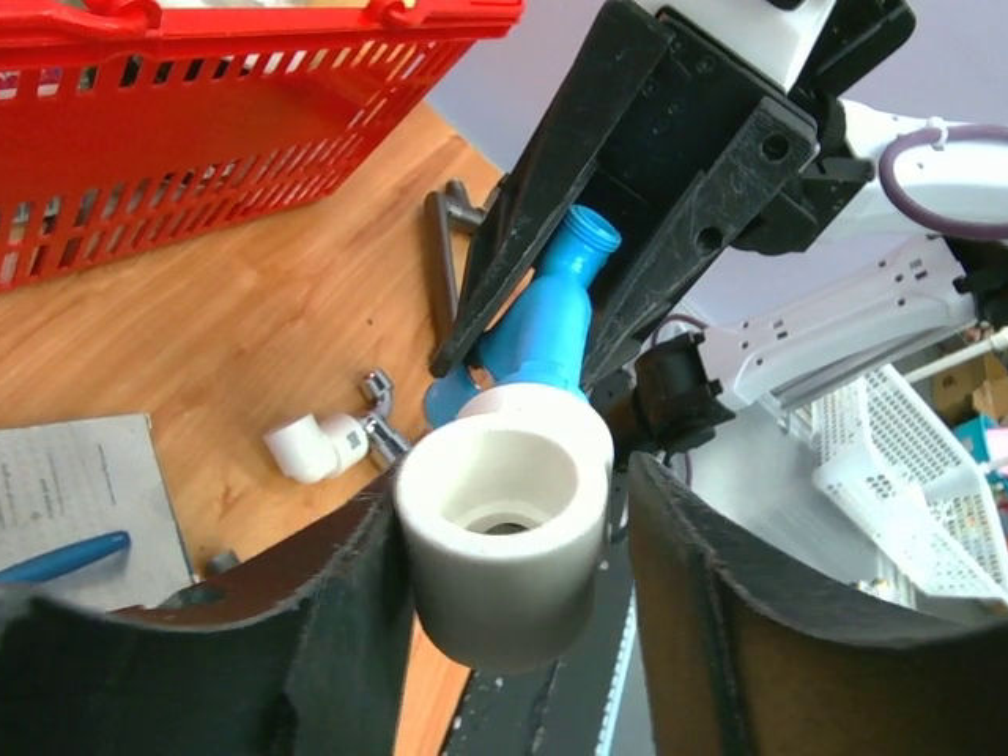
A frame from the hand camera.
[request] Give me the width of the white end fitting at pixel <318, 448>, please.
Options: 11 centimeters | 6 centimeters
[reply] 6 centimeters
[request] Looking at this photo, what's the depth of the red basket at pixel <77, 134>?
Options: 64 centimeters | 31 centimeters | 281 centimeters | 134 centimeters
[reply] 31 centimeters
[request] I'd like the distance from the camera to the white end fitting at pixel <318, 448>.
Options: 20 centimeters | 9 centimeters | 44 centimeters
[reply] 44 centimeters
